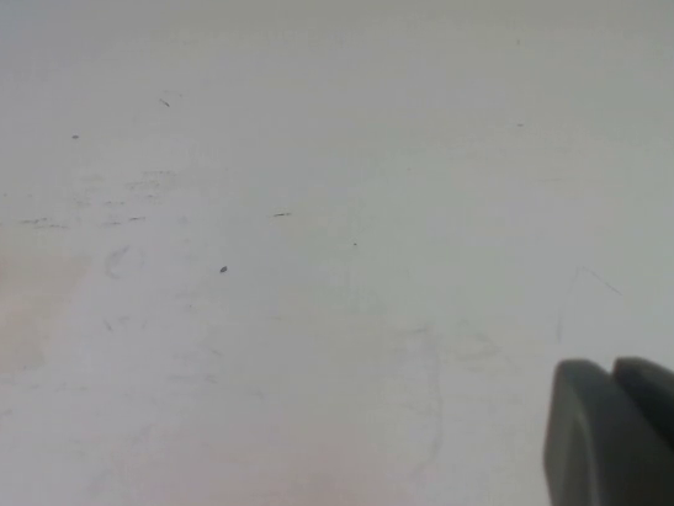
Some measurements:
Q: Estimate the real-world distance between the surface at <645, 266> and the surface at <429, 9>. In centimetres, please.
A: The Euclidean distance from the surface at <645, 266> to the surface at <429, 9> measures 31.4 centimetres.
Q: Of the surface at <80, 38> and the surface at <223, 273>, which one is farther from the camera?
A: Out of the surface at <223, 273> and the surface at <80, 38>, the one further from the camera is the surface at <80, 38>.
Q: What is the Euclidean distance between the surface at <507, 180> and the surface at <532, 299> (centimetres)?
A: In the real scene, the surface at <507, 180> and the surface at <532, 299> are separated by 9.4 centimetres, point to point.
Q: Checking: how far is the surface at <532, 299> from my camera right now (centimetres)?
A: The camera is separated from the surface at <532, 299> by 35.6 centimetres.
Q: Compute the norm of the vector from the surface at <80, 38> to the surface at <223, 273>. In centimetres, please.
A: In the real scene, the surface at <80, 38> and the surface at <223, 273> are separated by 33.3 centimetres, point to point.
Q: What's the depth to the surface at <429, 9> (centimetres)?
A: The surface at <429, 9> has a depth from the camera of 59.8 centimetres.
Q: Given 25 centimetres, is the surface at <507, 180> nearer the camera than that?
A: No
